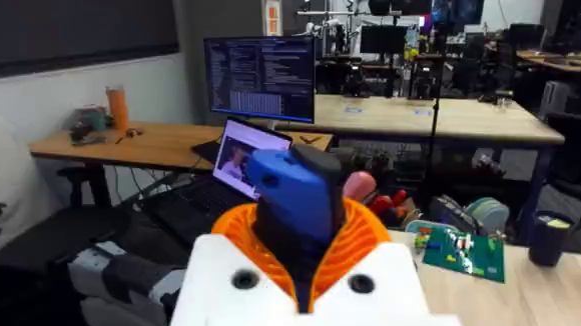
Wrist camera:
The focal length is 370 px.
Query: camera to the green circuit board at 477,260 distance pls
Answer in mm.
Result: 790mm
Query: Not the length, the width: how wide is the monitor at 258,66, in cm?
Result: 34.4cm
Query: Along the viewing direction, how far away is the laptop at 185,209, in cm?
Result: 101.9cm
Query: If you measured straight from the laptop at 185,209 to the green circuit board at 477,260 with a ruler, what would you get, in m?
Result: 0.740m
